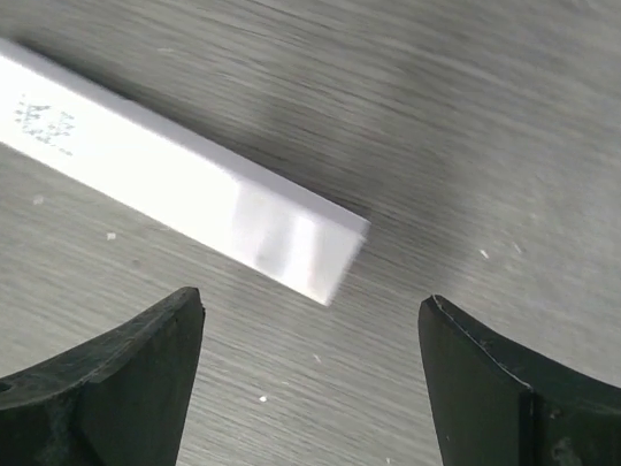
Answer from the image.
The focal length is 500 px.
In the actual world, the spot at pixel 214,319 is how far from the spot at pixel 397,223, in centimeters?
9 cm
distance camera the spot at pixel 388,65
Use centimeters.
17 cm
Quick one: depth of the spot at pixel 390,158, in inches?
7 in
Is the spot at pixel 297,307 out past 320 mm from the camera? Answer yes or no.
no
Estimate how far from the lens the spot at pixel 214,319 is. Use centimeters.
21 cm
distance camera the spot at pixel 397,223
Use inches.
7 in
